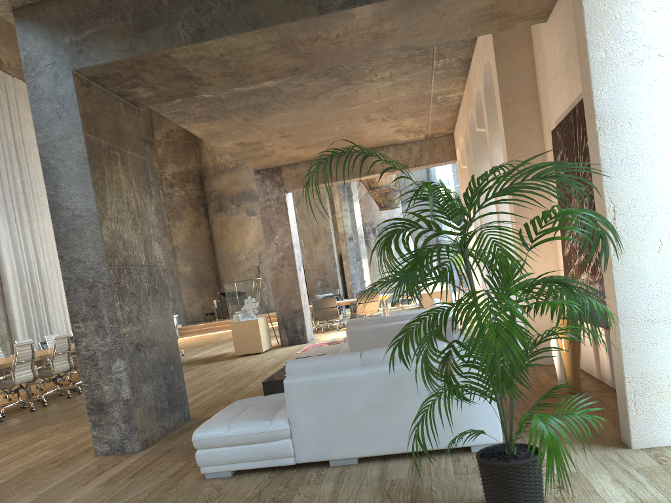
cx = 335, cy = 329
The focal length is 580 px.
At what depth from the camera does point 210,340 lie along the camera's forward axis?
18566mm

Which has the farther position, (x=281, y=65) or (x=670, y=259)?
(x=281, y=65)

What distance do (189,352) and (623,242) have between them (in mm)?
12927

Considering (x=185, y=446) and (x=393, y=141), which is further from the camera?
(x=393, y=141)

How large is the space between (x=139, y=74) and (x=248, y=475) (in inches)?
142

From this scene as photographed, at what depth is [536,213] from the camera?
6.03 meters

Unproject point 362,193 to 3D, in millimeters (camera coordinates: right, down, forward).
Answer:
(1169, -5986, 25371)

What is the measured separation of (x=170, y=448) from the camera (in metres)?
4.96

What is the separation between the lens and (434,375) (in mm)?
2863

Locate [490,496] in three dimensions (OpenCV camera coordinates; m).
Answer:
(0.73, 0.79, 2.71)

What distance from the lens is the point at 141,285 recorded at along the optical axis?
545 cm

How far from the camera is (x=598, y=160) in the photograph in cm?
320

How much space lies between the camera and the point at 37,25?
4785 mm

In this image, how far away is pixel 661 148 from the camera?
3133 mm

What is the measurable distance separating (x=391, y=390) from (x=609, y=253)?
1508mm

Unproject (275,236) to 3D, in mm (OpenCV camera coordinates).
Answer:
(-1299, -2007, 12476)

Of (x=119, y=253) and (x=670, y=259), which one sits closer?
(x=670, y=259)

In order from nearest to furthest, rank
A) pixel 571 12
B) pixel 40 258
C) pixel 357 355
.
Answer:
1. pixel 357 355
2. pixel 571 12
3. pixel 40 258

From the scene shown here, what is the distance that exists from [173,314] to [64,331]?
27.7ft

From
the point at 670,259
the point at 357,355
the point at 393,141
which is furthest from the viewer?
the point at 393,141

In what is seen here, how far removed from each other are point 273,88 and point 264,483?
5719 millimetres

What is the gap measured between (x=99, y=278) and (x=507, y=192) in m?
3.64

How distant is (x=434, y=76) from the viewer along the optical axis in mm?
8072
